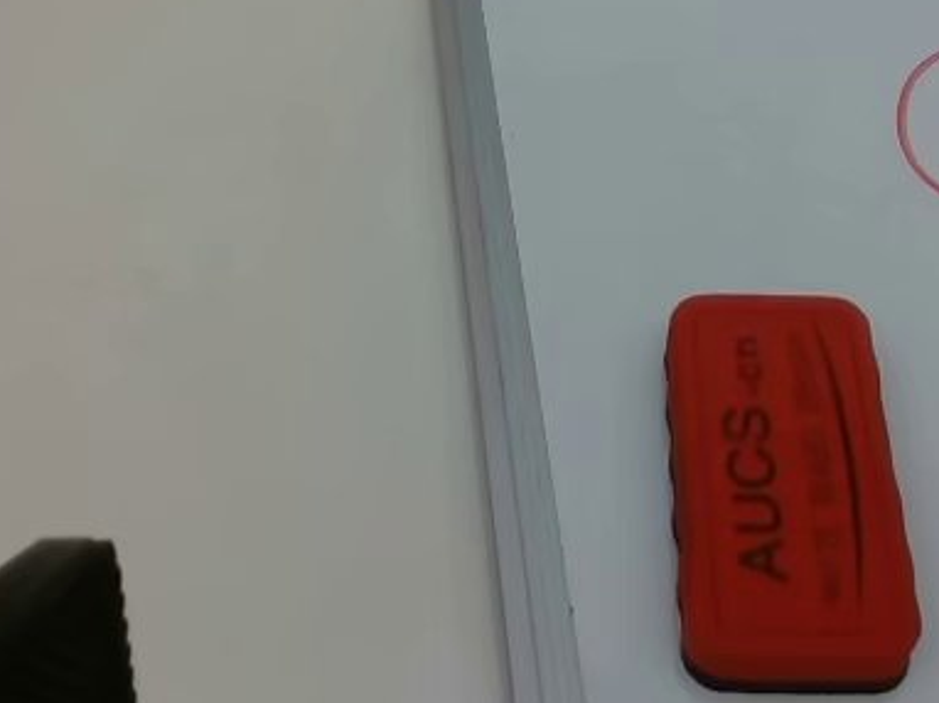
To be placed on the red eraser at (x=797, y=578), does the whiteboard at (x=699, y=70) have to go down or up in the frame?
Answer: down
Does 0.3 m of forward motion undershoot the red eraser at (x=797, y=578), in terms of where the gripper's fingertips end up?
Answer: no
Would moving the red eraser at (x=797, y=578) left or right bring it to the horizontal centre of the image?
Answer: left
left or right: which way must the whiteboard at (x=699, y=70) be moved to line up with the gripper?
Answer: left
